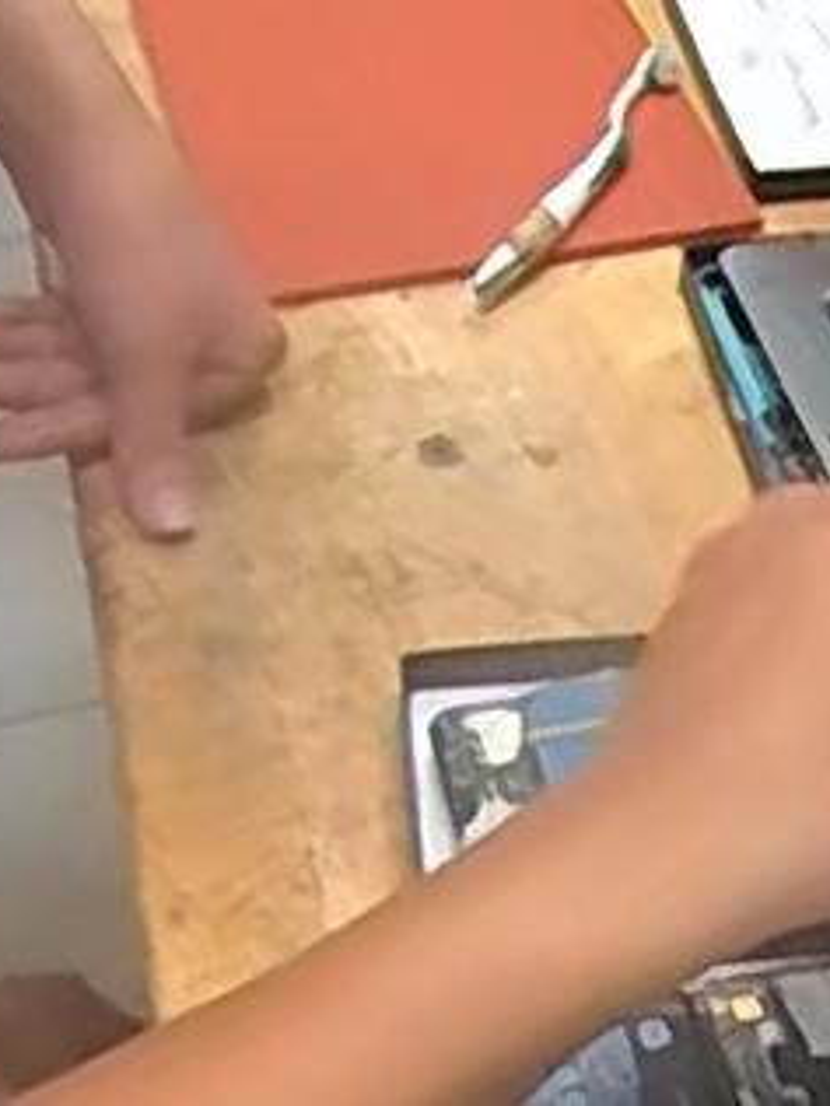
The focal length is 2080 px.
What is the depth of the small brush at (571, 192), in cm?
78.7
